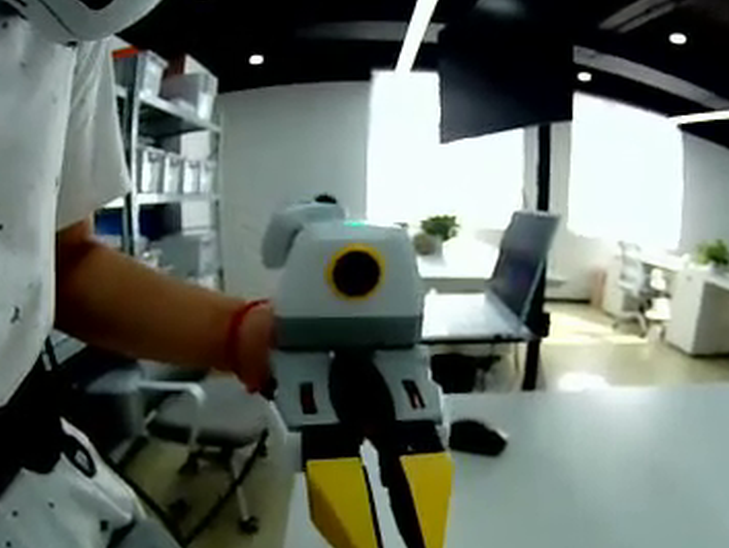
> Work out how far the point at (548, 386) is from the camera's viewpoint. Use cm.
Depth: 264.6 cm.
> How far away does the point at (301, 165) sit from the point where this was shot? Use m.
Close to 4.410 m.
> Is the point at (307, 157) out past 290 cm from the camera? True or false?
true
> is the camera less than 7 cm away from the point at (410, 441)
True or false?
false
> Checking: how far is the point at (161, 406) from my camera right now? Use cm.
That's 145.6 cm.
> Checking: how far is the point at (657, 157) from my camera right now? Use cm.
Depth: 433.2 cm.
